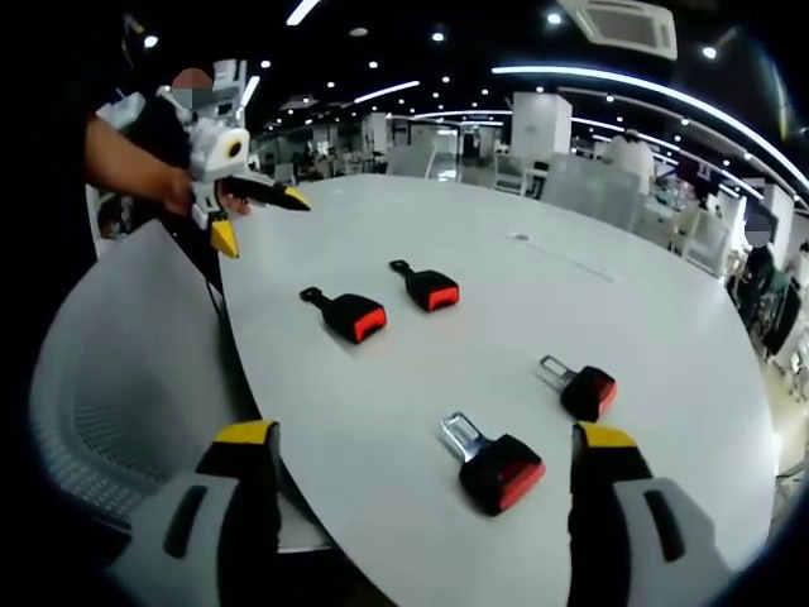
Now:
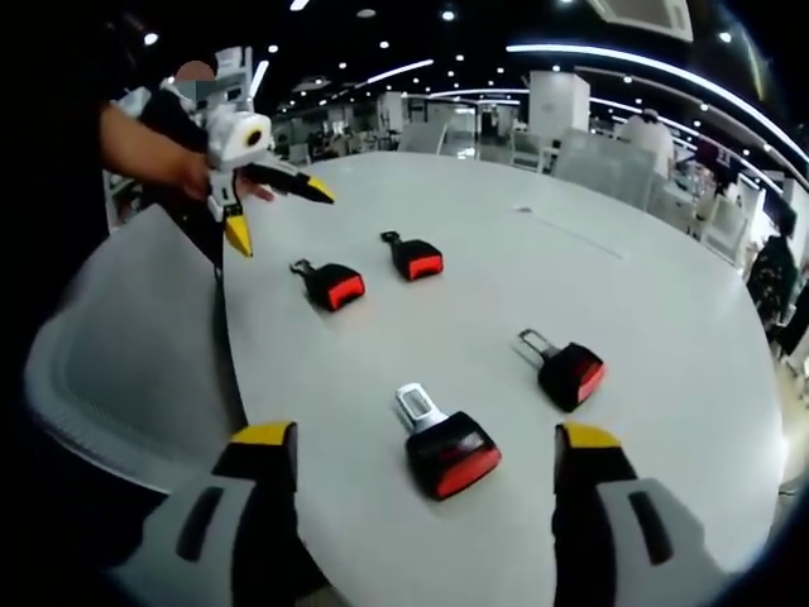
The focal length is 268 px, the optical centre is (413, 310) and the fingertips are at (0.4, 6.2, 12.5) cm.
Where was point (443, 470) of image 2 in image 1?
[501, 488]
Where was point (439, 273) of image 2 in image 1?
[455, 304]
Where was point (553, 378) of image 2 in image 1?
[573, 399]
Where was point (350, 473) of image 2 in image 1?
[404, 501]
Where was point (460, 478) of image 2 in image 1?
[513, 494]
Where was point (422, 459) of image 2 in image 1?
[480, 481]
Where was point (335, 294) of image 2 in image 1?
[360, 326]
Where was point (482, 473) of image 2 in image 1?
[530, 487]
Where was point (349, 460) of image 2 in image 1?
[401, 489]
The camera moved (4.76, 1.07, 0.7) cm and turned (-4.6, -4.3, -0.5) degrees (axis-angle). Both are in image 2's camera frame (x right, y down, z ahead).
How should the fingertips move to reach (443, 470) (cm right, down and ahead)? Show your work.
In image 1: (501, 488)
Lens distortion: too large to triangulate
Depth ≈ 13.1 cm
Right of the camera ≈ 1.7 cm
Down from the camera ≈ 9.0 cm
Offset = (right, down, depth) − fingertips = (1.7, 9.0, 13.1) − (0.4, 6.2, 12.5) = (1.3, 2.8, 0.6) cm
Is that point where the fingertips would close? no
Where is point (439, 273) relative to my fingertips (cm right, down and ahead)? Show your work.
In image 1: (455, 304)
Lens distortion: small
Without the rotation = (455, 304) rotated by (4.6, 4.3, 0.5) degrees = (476, 283)
Parallax in x = 476 − 439 = 37 px
Pixels from centre = 476 − 413 = 63 px
Depth = (focal length × move right − pixels from centre × move ahead) ÷ parallax = (268 × 4.76 − 63 × 0.7) ÷ 37 = (1275.68 − 44.1) ÷ 37 = 1231.58 ÷ 37 = 33.3 cm
Right of the camera = (x − centre x) × depth ÷ focal length = (439 − 413) × 33.3 ÷ 268 = 3.2 cm
Down from the camera = (y − centre y) × depth ÷ focal length = (273 − 310) × 33.3 ÷ 268 = -4.6 cm
Offset = (right, down, depth) − fingertips = (3.2, -4.6, 33.3) − (0.4, 6.2, 12.5) = (2.8, -10.8, 20.8) cm
Is that point where the fingertips would close? no
